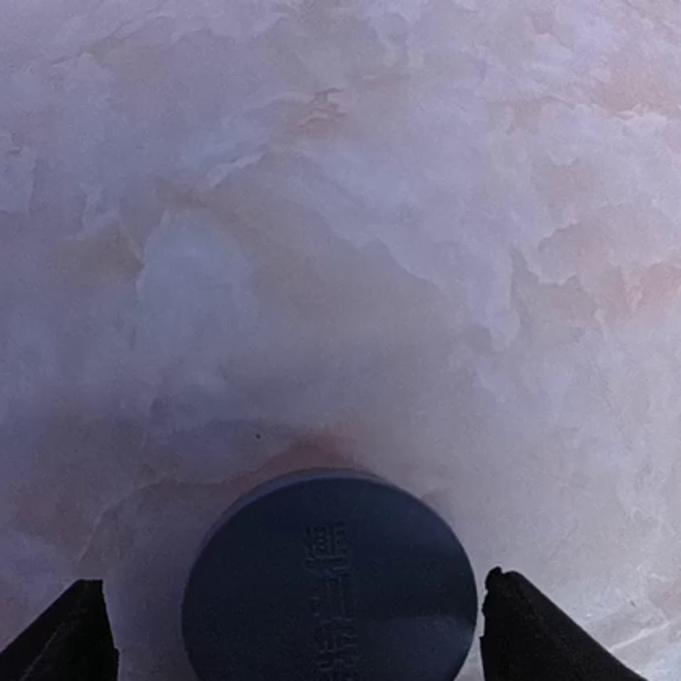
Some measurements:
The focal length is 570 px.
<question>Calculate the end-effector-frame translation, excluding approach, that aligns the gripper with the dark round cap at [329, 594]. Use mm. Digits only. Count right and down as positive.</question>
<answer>+5, -10</answer>
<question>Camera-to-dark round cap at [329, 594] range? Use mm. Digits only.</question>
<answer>86</answer>
